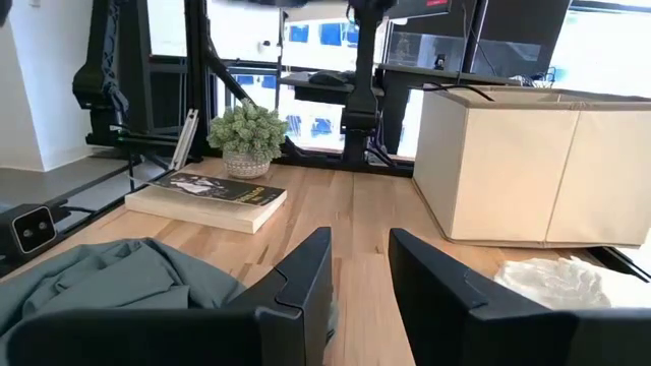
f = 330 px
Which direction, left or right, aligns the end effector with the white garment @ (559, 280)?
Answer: right
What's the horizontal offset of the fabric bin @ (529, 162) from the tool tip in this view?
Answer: right by 9.1 in
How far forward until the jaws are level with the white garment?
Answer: 7.2 in
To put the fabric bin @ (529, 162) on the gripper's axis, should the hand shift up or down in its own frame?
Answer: down
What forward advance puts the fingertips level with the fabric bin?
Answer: 11.3 in
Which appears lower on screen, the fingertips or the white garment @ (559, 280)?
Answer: the white garment @ (559, 280)
